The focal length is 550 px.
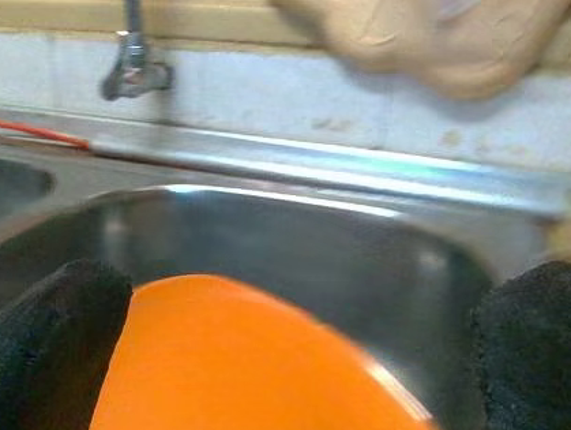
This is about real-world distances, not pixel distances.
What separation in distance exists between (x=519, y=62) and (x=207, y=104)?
29.2 centimetres

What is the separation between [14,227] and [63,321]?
1.261 feet

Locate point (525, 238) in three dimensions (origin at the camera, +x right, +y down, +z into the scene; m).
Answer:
(0.176, 0.017, 0.409)

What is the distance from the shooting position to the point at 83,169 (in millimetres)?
529

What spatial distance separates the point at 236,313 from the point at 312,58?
268 millimetres

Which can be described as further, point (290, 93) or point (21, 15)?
point (21, 15)

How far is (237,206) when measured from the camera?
48.2cm

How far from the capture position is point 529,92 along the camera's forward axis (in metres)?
0.465

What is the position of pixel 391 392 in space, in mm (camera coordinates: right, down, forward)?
(66, 111, 340)

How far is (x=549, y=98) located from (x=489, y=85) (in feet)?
0.169

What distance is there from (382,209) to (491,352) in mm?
358

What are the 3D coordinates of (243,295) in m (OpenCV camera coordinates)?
(-0.029, 0.055, 0.371)

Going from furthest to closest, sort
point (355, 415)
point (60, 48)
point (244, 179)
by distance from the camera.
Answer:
point (60, 48) → point (244, 179) → point (355, 415)

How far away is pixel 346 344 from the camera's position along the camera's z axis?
0.358 meters

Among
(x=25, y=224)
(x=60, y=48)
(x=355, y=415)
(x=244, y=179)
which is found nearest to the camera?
(x=355, y=415)

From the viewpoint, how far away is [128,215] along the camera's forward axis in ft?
1.586

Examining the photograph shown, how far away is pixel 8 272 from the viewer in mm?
402

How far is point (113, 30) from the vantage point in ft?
1.947

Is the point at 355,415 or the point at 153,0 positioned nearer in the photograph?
the point at 355,415

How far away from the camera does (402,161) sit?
0.501 meters

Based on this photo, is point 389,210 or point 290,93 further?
point 290,93

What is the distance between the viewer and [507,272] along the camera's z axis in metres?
0.358

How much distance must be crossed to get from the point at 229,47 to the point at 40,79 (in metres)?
0.248
